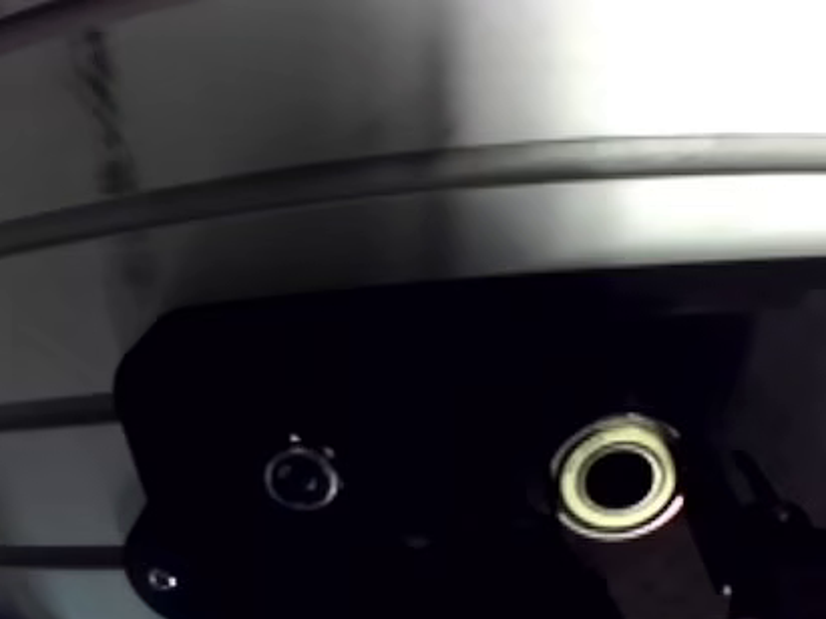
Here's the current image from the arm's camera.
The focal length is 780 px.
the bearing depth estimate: 17.8 centimeters
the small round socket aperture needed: 1.7 centimeters
